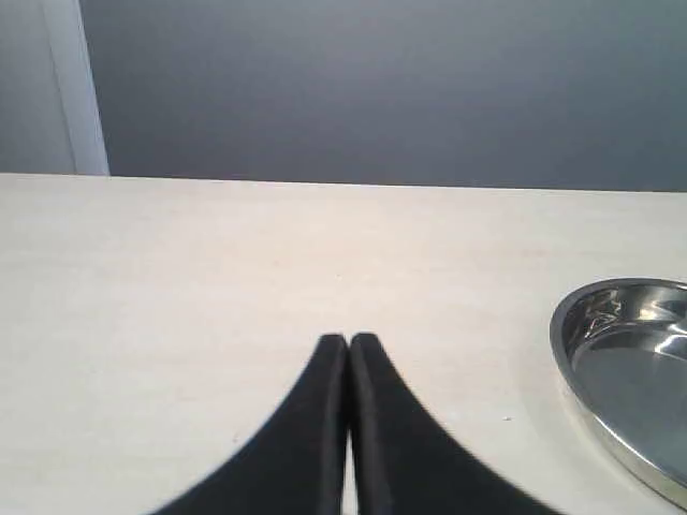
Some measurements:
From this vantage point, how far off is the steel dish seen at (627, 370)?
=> 0.418 meters
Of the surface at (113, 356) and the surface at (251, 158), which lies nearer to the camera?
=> The surface at (113, 356)
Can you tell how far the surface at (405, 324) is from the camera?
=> 0.458 meters
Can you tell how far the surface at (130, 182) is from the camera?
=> 0.699 meters
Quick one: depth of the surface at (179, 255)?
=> 0.542 meters
